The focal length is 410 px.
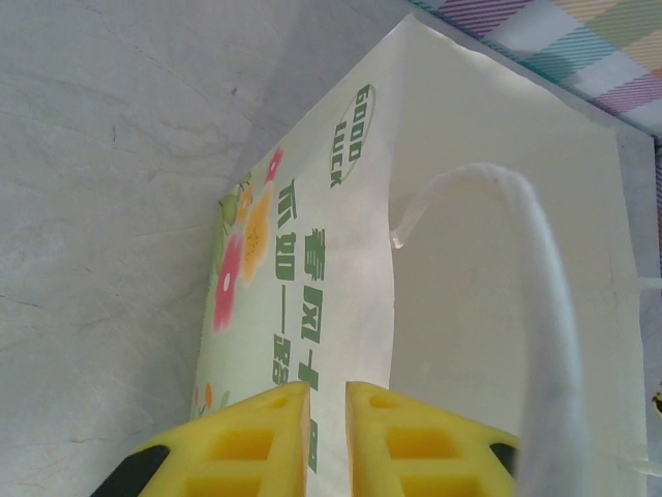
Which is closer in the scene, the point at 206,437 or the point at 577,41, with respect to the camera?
the point at 206,437

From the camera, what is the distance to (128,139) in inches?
12.92

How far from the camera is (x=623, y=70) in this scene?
24.24 inches

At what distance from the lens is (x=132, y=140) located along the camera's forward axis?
12.97 inches

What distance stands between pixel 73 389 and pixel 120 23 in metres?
0.29

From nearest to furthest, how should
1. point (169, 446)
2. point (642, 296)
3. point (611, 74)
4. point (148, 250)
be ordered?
1. point (169, 446)
2. point (148, 250)
3. point (611, 74)
4. point (642, 296)

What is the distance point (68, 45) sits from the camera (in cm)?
31.5

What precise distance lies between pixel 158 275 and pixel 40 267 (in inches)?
3.17

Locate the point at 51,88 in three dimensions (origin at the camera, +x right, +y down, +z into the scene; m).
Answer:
(-0.208, -0.123, 0.306)

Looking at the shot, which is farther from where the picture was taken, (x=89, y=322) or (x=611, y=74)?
(x=611, y=74)

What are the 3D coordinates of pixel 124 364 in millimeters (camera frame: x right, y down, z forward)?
(-154, 88, 309)

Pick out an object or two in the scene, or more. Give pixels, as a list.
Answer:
- cord handle (538, 312)

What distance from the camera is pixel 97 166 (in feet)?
1.03

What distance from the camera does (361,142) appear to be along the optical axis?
13.2 centimetres

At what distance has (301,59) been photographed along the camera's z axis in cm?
41.5

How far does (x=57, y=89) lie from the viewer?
1.010 feet

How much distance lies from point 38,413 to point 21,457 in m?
0.03

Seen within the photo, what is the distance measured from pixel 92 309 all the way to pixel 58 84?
0.17 metres
